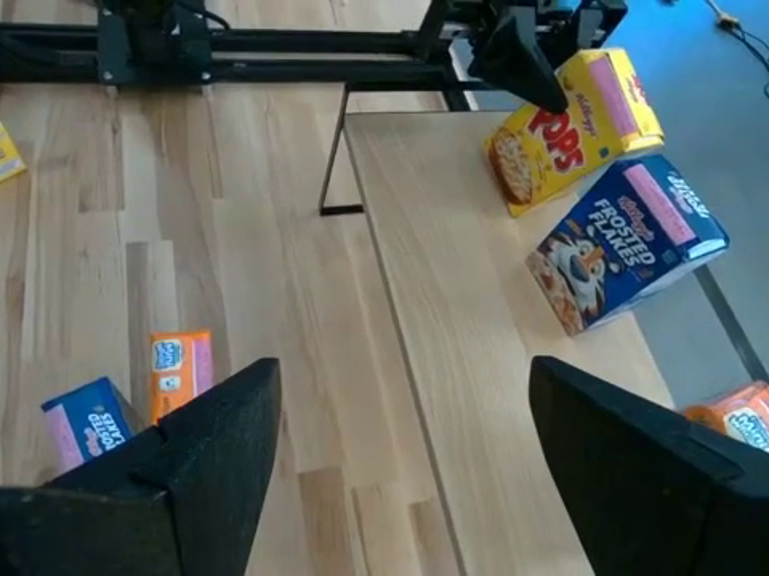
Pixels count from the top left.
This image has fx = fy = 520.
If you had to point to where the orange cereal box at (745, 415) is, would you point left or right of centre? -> right
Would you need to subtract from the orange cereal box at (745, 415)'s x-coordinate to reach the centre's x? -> yes
